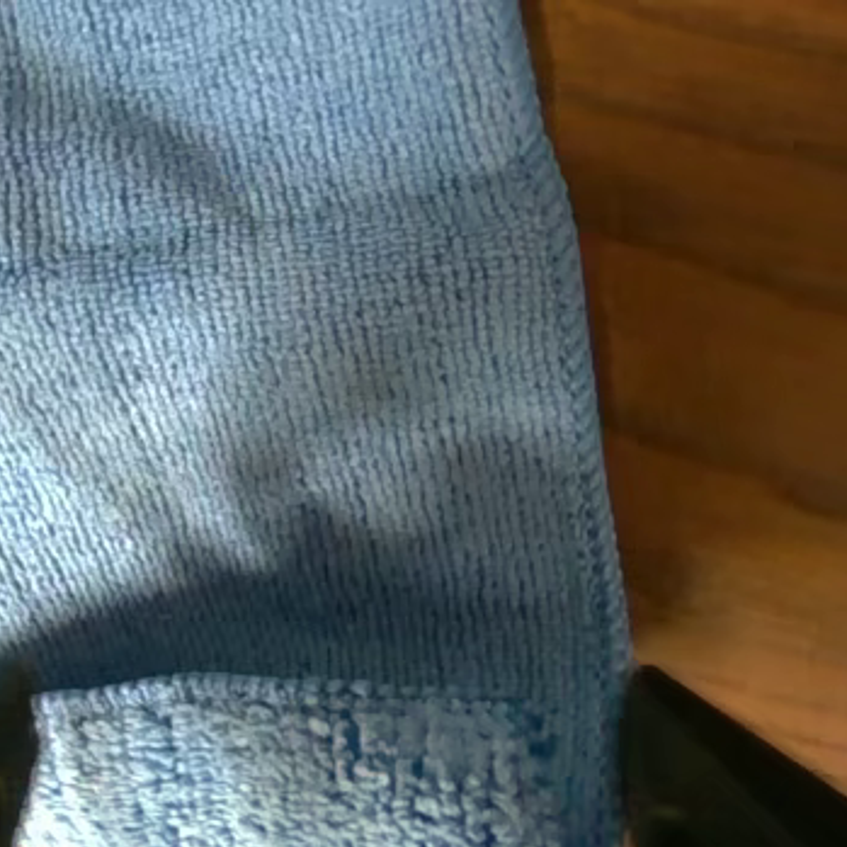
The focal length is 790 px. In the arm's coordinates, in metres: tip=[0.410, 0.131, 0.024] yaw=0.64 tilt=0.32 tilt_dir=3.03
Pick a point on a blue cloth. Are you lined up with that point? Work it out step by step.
Blue cloth: at (71, 365)
Spot straight below the gripper: (357, 635)
Error right in the image ≈ -0.044 m
Error up in the image ≈ 0.039 m
Image right, in the arm's axes = (cos(yaw), sin(yaw)) = (cos(0.64), sin(0.64)) = (0.802, 0.597)
Image up, in the arm's axes = (-sin(yaw), cos(yaw)) = (-0.597, 0.802)
Move = error right × image right + error up × image up = -0.044 × (0.802, 0.597) + 0.039 × (-0.597, 0.802) = (-0.059, 0.005) m
Target = tip + move = (0.410, 0.131) + (-0.059, 0.005) = (0.351, 0.136) m
Length of the move = √((-0.059)² + 0.005²) = 0.059 m
Lined up (within 0.02 m)? 0.059 ≥ 0.02, so no
